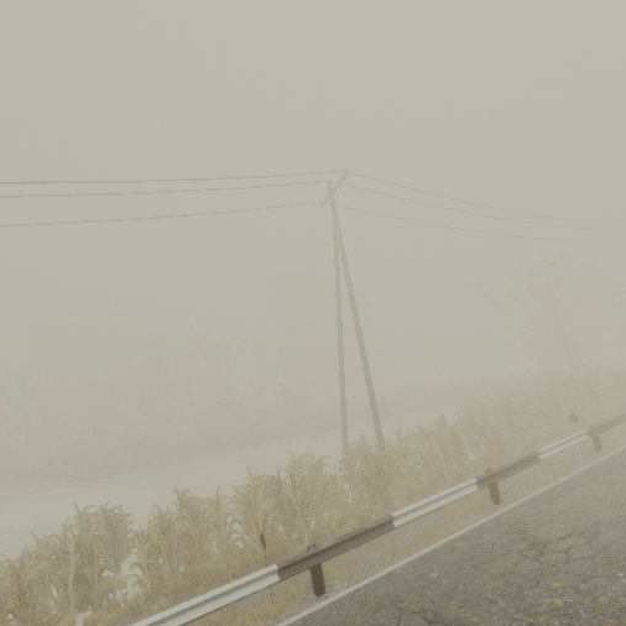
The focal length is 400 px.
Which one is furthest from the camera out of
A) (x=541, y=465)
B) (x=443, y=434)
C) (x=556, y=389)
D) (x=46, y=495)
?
(x=46, y=495)

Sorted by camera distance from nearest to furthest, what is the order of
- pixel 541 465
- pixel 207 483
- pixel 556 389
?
pixel 541 465
pixel 556 389
pixel 207 483

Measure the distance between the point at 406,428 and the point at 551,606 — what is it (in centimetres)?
2042

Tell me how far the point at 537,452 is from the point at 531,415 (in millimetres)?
6400

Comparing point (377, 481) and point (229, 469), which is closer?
point (377, 481)

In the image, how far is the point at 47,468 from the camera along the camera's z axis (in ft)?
99.0

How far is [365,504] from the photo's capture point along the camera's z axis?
420 inches

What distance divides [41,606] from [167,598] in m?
2.24

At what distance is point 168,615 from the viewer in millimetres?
5792

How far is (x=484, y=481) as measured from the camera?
8.96 meters

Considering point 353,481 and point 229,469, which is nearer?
point 353,481

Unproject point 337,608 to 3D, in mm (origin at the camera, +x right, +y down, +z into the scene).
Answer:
(410, 4865, 6177)

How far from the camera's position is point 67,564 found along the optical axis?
29.4 ft

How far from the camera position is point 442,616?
5.26 metres

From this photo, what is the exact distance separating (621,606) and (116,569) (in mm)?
11638

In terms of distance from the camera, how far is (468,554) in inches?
269

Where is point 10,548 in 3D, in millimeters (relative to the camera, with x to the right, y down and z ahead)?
(-12069, 9580, 16417)

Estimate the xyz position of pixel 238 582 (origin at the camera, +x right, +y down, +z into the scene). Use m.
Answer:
(-1.20, 4.41, 6.29)

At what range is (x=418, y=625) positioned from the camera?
5.20m

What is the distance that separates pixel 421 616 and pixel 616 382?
18259 mm

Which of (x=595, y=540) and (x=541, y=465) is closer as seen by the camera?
(x=595, y=540)

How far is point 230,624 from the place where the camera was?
6730 millimetres
